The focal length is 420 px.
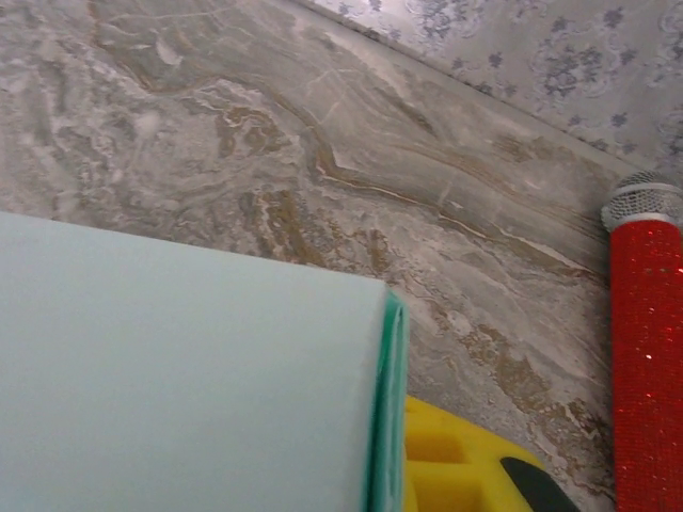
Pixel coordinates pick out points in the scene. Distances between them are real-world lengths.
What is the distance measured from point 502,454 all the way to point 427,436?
0.01 m

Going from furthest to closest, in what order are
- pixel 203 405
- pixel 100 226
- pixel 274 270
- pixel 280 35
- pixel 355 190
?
1. pixel 280 35
2. pixel 355 190
3. pixel 100 226
4. pixel 274 270
5. pixel 203 405

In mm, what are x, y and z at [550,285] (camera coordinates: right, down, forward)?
(142, 20, 284)

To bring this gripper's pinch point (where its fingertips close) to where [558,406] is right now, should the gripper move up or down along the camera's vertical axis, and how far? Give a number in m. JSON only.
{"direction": "down", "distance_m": 0.055}

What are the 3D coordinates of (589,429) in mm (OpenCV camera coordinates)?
(146, 102, 244)

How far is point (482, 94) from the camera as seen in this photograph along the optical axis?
0.36m

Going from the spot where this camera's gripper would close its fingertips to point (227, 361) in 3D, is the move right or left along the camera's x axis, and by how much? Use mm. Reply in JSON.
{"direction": "left", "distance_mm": 22}

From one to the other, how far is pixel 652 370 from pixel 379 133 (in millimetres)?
231

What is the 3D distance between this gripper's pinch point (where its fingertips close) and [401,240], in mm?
195

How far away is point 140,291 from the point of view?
0.08 meters

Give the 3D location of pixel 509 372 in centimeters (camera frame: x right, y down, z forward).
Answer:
(10.1, 7.1, 25.2)

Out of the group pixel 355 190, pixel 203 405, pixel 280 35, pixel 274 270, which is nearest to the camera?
pixel 203 405

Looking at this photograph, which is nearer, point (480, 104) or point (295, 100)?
point (295, 100)

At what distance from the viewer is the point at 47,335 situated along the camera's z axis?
7.4cm

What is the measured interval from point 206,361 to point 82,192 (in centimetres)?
23.4

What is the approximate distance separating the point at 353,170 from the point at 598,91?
0.22 meters

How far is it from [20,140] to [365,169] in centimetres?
22.6

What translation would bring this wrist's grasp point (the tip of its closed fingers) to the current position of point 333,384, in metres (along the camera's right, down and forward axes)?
(-0.003, -0.013, -0.019)

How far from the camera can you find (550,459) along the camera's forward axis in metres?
0.23

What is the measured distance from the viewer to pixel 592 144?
0.35 meters

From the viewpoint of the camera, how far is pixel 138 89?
29.7 cm

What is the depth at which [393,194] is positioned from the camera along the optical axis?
294 mm

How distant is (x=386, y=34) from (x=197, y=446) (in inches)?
15.55

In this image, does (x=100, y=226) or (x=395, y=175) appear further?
(x=395, y=175)

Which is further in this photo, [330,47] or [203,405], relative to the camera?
[330,47]

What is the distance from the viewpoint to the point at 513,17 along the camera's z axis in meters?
0.32

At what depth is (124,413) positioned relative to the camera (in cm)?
6.6
